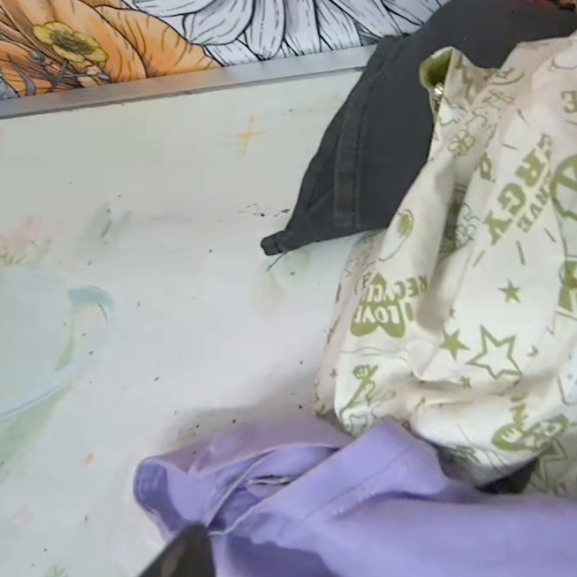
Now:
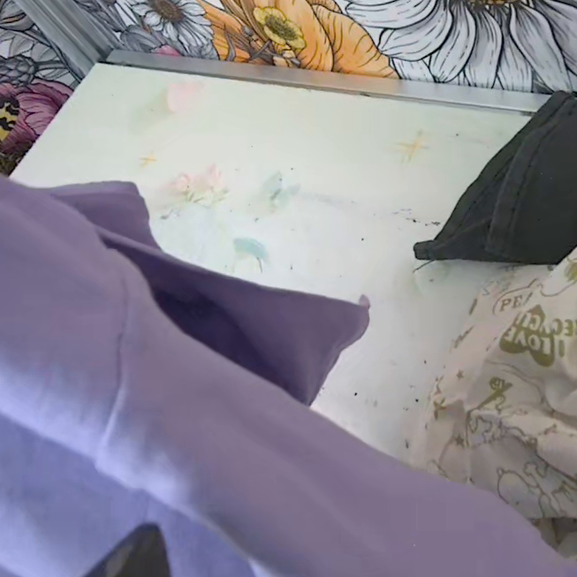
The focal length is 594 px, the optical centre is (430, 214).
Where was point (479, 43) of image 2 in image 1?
[289, 6]
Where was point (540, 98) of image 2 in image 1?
[369, 49]
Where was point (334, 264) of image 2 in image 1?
[185, 287]
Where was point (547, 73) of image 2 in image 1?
[370, 21]
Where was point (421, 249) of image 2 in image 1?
[270, 244]
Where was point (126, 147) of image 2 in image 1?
out of view
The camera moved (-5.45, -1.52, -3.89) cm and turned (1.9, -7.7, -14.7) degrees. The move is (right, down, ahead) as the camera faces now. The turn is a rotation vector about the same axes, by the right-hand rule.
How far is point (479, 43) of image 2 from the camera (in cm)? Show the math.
Same point in image 1: (289, 6)
Lens distortion: small, but non-square pixels can throw off triangulation
Depth by eye ≈ 57.5 cm
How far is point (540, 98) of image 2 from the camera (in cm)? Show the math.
Same point in image 1: (369, 49)
Lens distortion: small, but non-square pixels can throw off triangulation
Depth by eye ≈ 58.1 cm
